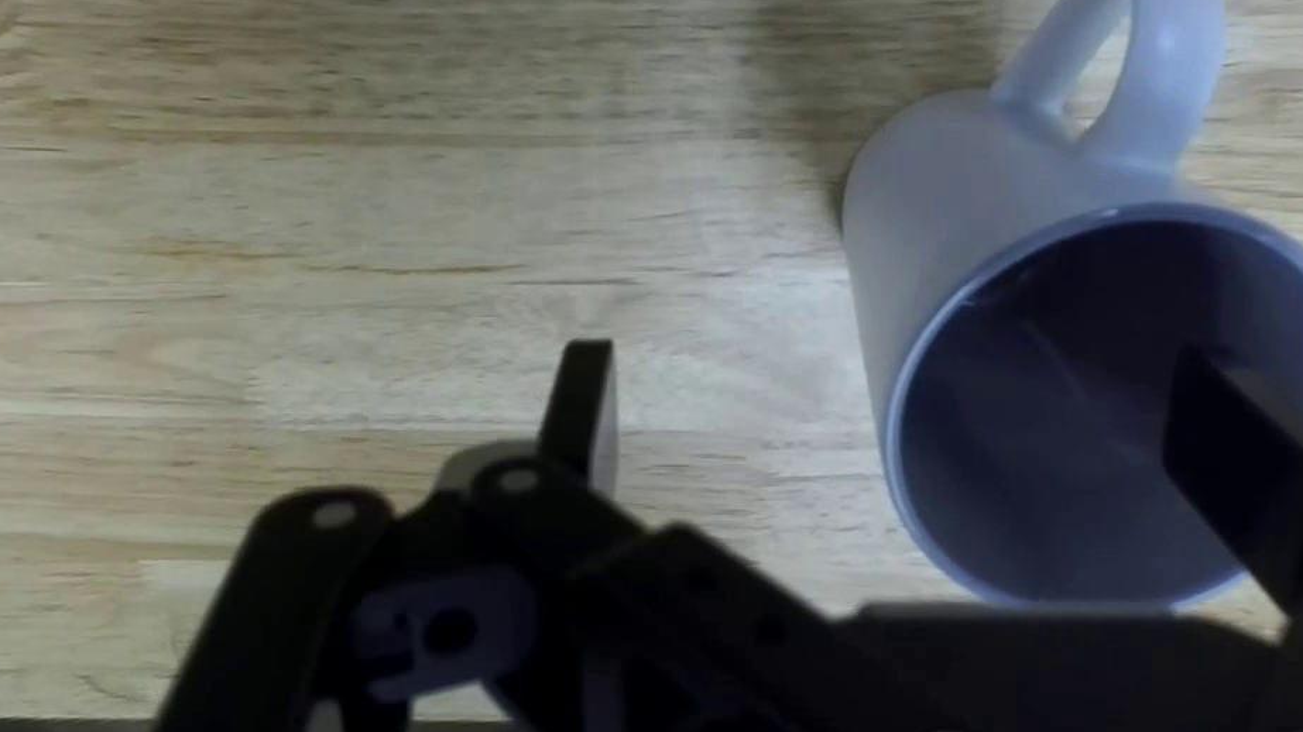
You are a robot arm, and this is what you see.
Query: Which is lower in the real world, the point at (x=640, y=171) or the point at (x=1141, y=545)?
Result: The point at (x=640, y=171).
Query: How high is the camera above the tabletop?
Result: Approximately 287 mm.
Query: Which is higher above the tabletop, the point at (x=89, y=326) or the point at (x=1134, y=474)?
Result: The point at (x=1134, y=474).
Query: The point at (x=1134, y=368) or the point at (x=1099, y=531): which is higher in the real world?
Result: The point at (x=1099, y=531).
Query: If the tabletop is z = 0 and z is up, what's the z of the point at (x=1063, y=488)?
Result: Approximately 94 mm.
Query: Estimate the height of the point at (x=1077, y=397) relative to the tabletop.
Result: Approximately 60 mm.
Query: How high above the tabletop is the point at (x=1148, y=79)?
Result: Approximately 106 mm.
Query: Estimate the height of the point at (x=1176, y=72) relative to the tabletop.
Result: Approximately 107 mm.
